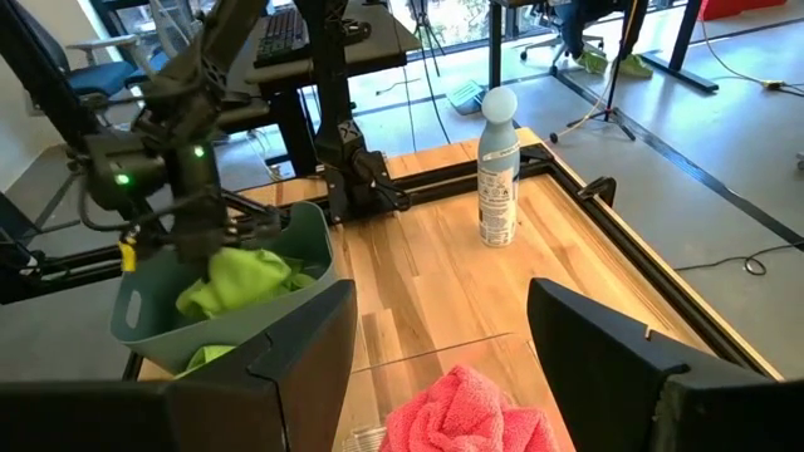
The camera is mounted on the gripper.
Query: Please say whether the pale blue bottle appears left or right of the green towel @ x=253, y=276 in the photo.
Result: Right
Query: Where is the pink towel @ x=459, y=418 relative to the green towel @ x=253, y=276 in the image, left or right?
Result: Right
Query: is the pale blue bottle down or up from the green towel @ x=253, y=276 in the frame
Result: Up
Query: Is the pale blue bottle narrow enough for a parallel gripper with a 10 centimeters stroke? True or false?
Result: True
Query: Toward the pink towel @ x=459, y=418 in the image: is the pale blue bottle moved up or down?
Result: Down
